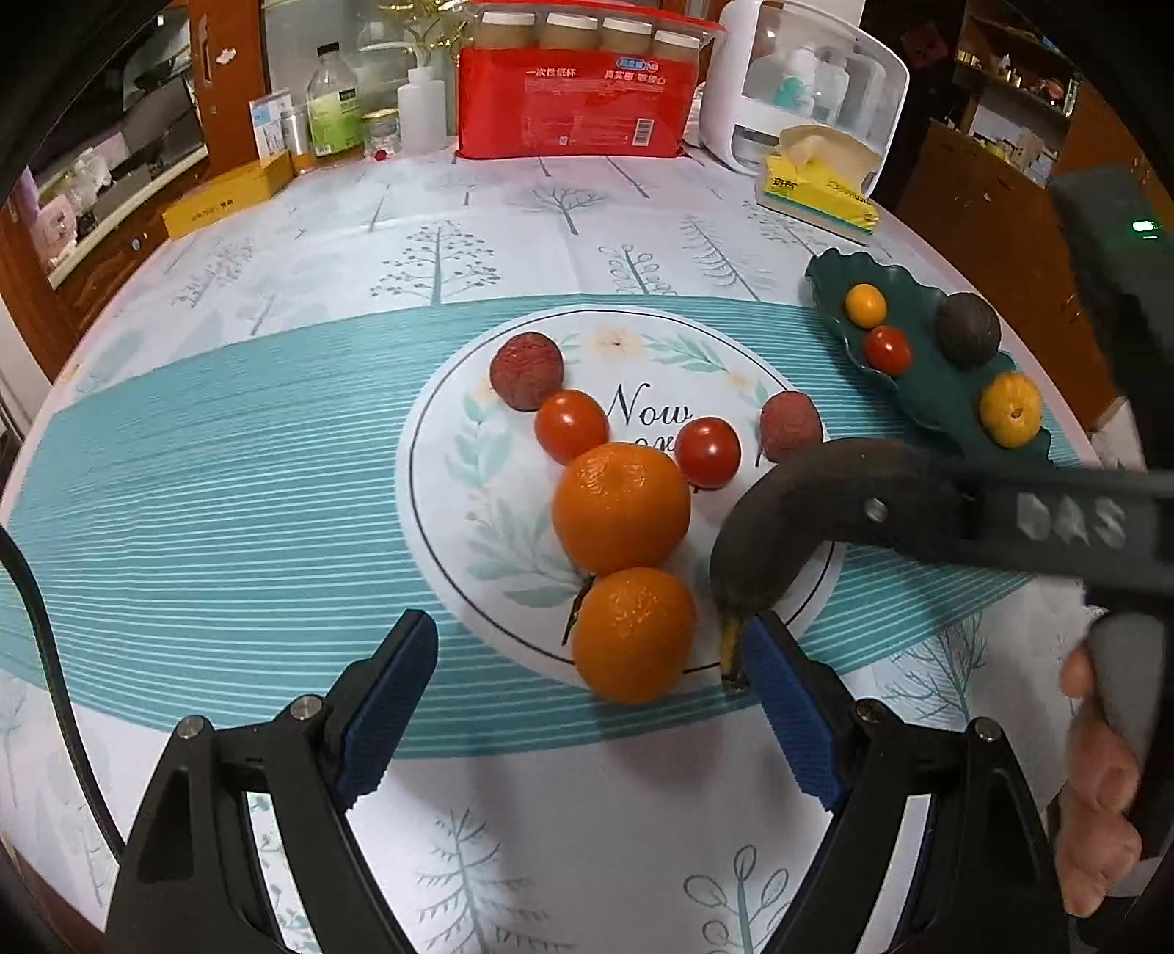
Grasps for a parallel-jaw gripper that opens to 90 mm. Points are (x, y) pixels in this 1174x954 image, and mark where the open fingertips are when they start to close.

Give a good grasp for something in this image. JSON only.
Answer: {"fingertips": [[581, 767], [656, 539]]}

